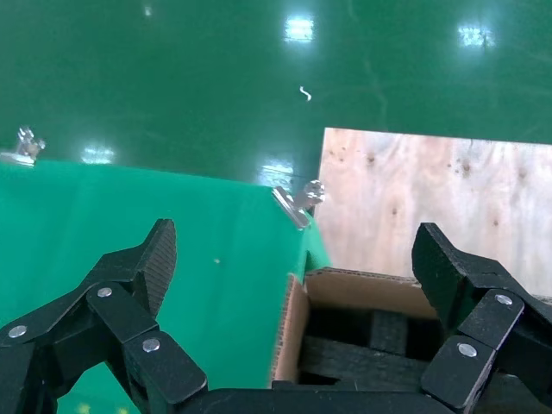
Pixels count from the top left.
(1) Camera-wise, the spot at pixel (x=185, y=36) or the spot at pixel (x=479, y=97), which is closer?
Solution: The spot at pixel (x=479, y=97)
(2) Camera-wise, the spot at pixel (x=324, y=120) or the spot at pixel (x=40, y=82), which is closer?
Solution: The spot at pixel (x=324, y=120)
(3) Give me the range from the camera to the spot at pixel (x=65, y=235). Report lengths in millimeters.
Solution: Approximately 553 millimeters
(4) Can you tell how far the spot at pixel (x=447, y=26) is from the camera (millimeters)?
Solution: Approximately 605 millimeters
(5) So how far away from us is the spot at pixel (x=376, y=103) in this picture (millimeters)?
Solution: Approximately 579 millimeters
